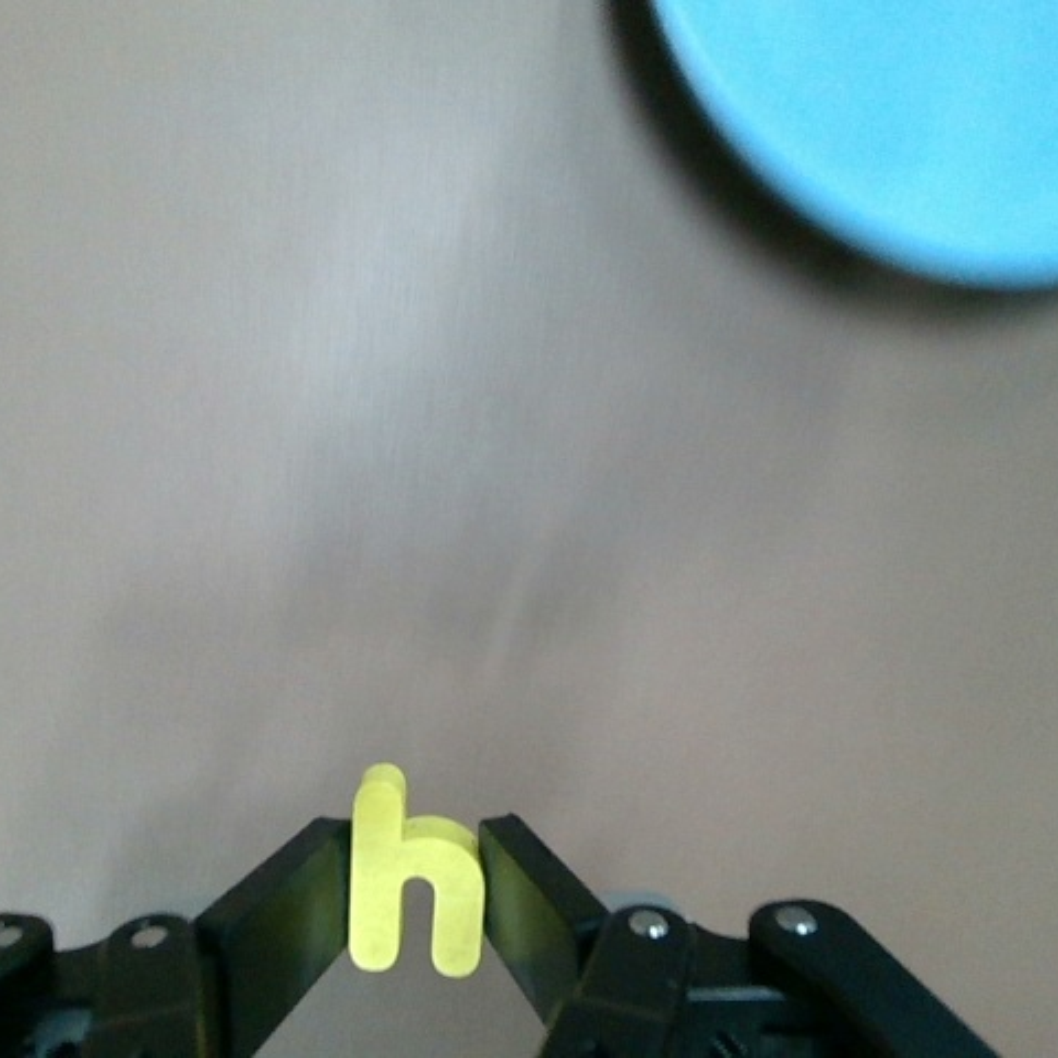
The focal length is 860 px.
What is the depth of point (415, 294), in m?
0.221
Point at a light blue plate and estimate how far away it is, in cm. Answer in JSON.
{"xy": [981, 142], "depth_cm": 23.5}
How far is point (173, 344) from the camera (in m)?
0.213
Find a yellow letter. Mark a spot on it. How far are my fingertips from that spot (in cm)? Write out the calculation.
Where the fingertips would meet: at (418, 843), depth ≈ 16.4 cm
Yellow letter: at (397, 849), depth ≈ 14.0 cm
Forward = object depth - fingertip depth = 14.0 - 16.4 = -2.4 cm
Right of the fingertips ≈ -0.2 cm
Down from the fingertips ≈ -0.8 cm
Total distance = sqrt(forward^2 + right^2 + down^2) = sqrt((-2.4)^2 + (-0.2)^2 + (-0.8)^2) = 2.5 cm
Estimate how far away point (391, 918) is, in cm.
14.1
